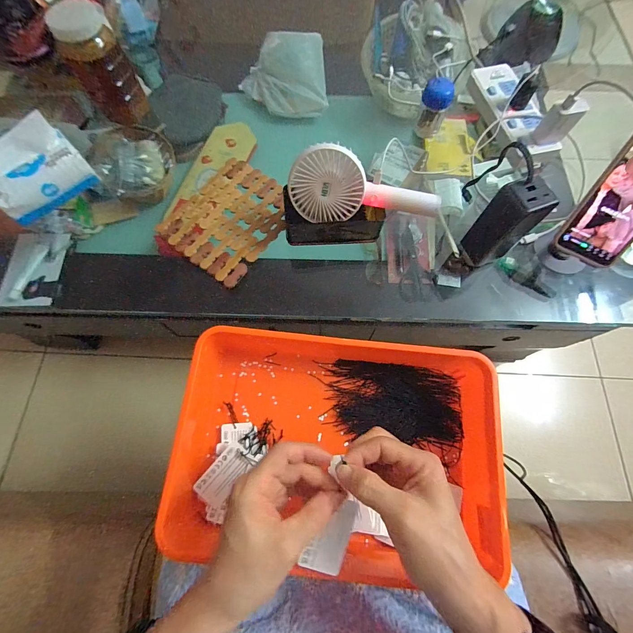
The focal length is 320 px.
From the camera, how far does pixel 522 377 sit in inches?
47.78

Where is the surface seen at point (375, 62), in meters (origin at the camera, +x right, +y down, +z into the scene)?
(0.153, -0.662, 0.833)

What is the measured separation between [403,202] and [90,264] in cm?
66.9

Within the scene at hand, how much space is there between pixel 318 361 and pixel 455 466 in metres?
0.194

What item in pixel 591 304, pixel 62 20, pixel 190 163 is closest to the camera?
pixel 62 20

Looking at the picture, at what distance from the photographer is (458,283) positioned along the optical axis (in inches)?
26.66

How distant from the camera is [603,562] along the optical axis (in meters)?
0.429

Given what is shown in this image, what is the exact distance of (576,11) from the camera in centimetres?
158.0

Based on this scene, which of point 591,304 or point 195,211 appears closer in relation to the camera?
point 195,211

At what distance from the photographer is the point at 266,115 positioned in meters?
0.829

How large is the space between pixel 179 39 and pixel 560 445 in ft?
5.538

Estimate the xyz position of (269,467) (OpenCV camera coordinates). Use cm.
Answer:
(-3.6, 11.6, 24.5)

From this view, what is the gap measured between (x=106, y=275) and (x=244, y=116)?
20.68 inches

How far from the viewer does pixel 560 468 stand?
1094 mm

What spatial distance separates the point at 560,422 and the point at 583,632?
85.1 cm

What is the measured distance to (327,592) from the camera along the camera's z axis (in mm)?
338

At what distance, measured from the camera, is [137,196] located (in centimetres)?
67.2

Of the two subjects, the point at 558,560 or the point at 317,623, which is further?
the point at 558,560

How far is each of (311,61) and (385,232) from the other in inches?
19.93

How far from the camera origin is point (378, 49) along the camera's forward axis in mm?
827

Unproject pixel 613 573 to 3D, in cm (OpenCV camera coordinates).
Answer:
(39.3, 34.0, 42.3)

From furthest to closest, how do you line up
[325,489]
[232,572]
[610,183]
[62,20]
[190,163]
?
[190,163], [62,20], [610,183], [325,489], [232,572]

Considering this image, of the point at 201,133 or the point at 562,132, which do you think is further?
the point at 201,133
